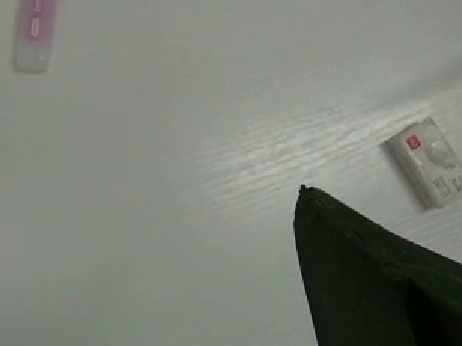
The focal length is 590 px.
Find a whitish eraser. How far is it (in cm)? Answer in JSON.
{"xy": [422, 149], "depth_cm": 39.6}
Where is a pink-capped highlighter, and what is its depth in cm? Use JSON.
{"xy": [38, 20], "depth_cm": 40.4}
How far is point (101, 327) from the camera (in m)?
0.379
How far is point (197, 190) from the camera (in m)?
0.398
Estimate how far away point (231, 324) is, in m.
0.383
